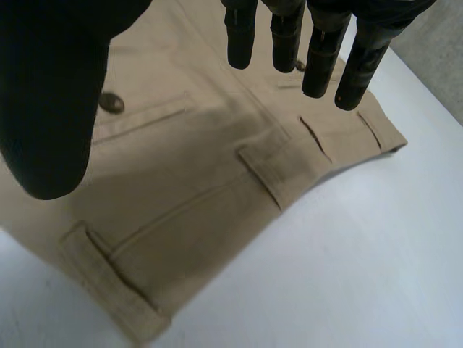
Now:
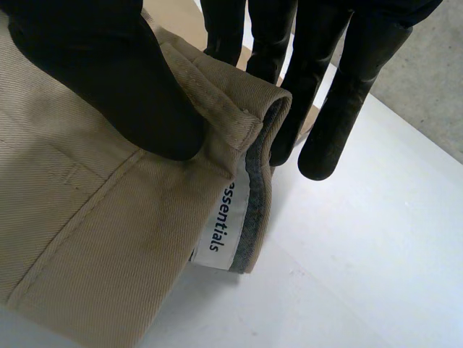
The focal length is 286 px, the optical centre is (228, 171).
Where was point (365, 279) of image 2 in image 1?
[406, 262]
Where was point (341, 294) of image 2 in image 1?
[385, 260]
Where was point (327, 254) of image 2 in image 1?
[382, 234]
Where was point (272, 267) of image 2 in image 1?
[343, 224]
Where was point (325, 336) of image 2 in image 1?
[366, 273]
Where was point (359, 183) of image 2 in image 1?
[426, 204]
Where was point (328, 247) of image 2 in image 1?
[384, 231]
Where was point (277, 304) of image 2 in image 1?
[341, 243]
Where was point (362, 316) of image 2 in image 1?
[396, 278]
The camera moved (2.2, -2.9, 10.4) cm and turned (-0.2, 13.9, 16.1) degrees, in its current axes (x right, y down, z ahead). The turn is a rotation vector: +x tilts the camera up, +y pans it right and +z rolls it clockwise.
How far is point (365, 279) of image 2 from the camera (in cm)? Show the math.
Same point in image 1: (406, 262)
Lens distortion: small
Without the rotation = (406, 262) rotated by (0.2, -13.9, -16.1) degrees = (337, 213)
Parallax in y = 213 − 279 = -66 px
Pixels from centre = 213 − 171 = 42 px
Depth = (focal length × move down − pixels from centre × move ahead) ÷ parallax = (286 × (-2.9) − 42 × 10.4) ÷ (-66) = (-829.4 − 436.8) ÷ (-66) = -1266.2 ÷ (-66) = 19.2 cm
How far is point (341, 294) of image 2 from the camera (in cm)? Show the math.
Same point in image 1: (385, 260)
Lens distortion: small
Without the rotation = (385, 260) rotated by (0.2, -13.9, -16.1) degrees = (320, 217)
Parallax in y = 217 − 294 = -77 px
Pixels from centre = 217 − 171 = 46 px
Depth = (focal length × move down − pixels from centre × move ahead) ÷ parallax = (286 × (-2.9) − 46 × 10.4) ÷ (-77) = (-829.4 − 478.4) ÷ (-77) = -1307.8 ÷ (-77) = 17.0 cm
